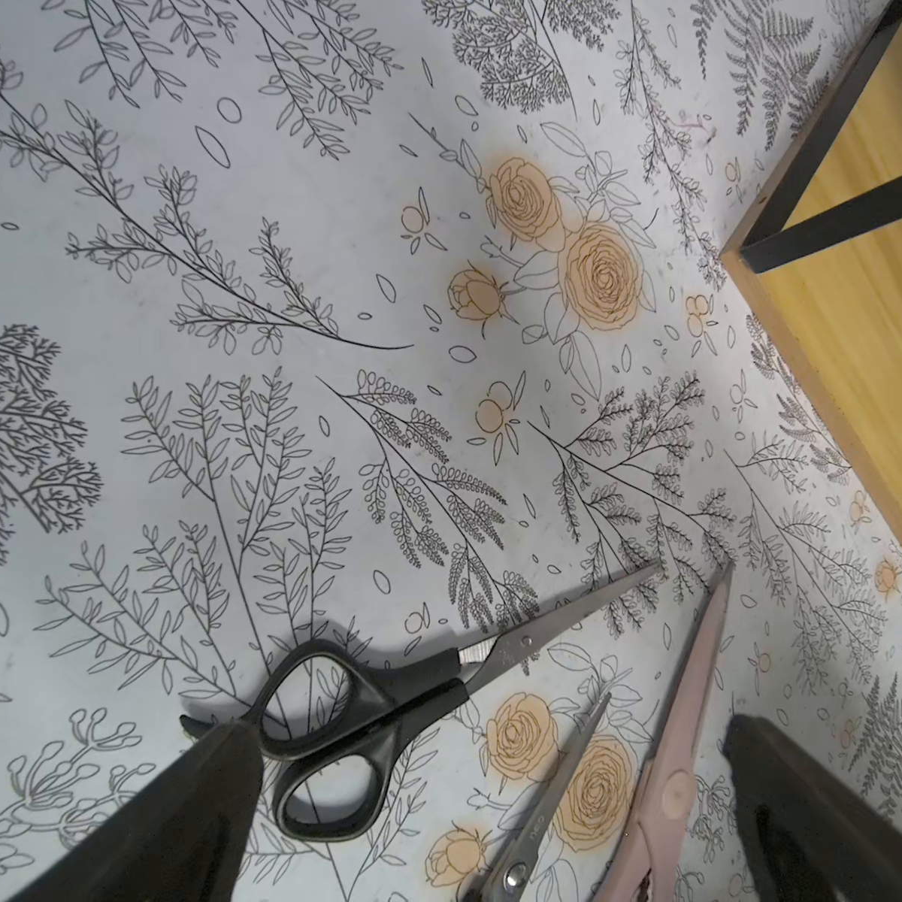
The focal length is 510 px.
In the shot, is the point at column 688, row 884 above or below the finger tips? In the shot, the point at column 688, row 884 is below the finger tips.
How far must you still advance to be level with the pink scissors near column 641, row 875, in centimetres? 4.4 cm in the pointing direction.
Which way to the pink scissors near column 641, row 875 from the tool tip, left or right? Right!
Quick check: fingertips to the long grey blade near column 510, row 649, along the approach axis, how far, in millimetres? Roughly 62 mm ahead of the tips.
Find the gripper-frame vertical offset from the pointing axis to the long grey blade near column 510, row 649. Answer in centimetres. Move 4.3 cm down.
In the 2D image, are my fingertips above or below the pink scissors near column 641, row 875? In the 2D image, the fingertips are above the pink scissors near column 641, row 875.
